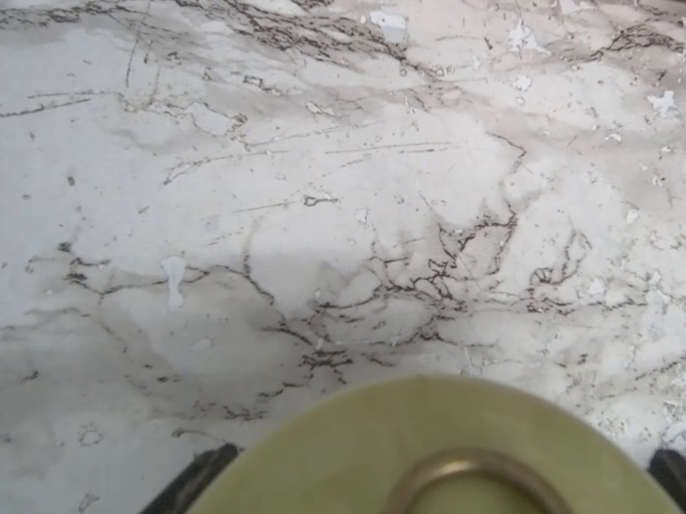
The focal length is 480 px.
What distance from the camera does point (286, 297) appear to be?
0.16 m

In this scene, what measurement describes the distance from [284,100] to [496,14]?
0.10 meters

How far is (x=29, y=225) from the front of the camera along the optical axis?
0.542 feet

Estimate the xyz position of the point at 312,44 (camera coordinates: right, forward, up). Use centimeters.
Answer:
(-1.1, 18.7, 7.8)

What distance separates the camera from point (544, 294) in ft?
0.53

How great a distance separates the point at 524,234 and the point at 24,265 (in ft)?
0.52

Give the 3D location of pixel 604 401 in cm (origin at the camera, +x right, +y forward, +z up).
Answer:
(8.7, 15.3, -4.5)

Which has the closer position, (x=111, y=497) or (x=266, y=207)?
(x=111, y=497)

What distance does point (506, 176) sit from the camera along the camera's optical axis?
0.17 m

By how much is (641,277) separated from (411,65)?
0.384 feet

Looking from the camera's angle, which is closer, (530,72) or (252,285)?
(252,285)

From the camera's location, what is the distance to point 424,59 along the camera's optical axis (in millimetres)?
187

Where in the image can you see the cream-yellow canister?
(330, 505)

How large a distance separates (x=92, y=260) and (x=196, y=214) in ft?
0.10

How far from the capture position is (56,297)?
0.523 feet

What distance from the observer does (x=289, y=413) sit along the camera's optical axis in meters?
0.15

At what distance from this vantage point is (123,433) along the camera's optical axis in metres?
0.15
